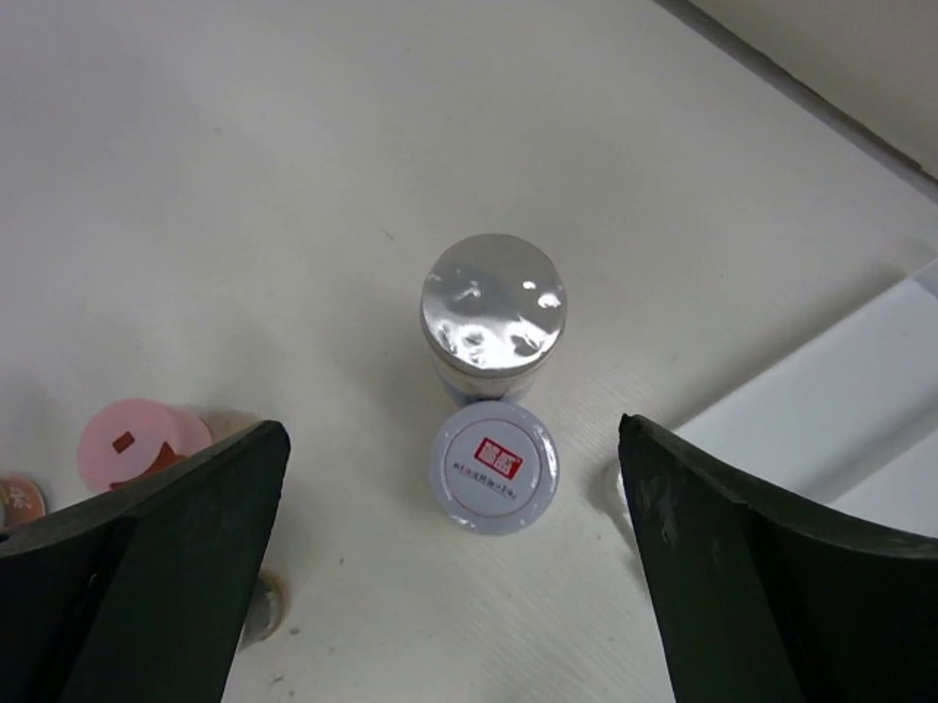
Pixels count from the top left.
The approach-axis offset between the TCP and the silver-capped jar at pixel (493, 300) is eight centimetres.
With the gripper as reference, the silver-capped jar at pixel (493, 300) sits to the right.
